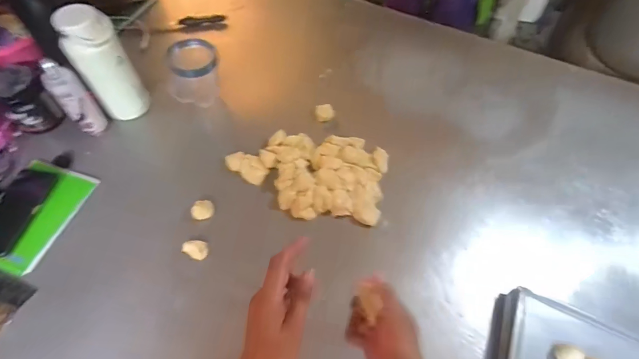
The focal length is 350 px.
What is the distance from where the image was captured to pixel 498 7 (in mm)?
1628

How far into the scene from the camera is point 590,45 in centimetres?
190.1

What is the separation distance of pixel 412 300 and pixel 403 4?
146.3cm

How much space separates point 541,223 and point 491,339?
0.971 feet

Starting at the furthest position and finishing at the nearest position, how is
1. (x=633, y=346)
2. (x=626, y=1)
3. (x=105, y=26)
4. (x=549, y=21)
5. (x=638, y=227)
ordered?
(x=549, y=21), (x=626, y=1), (x=638, y=227), (x=105, y=26), (x=633, y=346)

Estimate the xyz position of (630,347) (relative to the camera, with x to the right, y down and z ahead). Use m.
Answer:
(0.495, 0.267, 0.558)

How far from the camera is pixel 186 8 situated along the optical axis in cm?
123.9

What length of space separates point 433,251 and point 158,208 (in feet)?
2.117

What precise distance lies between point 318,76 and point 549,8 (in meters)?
2.040

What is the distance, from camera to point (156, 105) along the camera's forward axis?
819 mm

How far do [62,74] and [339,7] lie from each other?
0.727m

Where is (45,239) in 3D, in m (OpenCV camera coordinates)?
(-0.501, 0.109, 0.642)

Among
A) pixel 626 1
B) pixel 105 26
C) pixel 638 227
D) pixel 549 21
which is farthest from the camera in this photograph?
pixel 549 21

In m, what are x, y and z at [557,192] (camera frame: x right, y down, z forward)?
(0.543, 0.029, 0.801)

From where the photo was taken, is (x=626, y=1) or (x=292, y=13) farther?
(x=626, y=1)

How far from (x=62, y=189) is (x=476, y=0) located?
5.350 feet

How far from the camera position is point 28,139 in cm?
75.5

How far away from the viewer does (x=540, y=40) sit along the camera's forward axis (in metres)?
2.216

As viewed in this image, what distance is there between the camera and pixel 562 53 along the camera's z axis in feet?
6.971

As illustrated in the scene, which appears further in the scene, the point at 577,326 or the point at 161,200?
the point at 161,200

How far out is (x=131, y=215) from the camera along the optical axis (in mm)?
818

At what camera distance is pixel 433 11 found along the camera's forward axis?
1.598 metres

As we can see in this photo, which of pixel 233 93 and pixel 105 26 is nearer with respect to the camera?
pixel 105 26
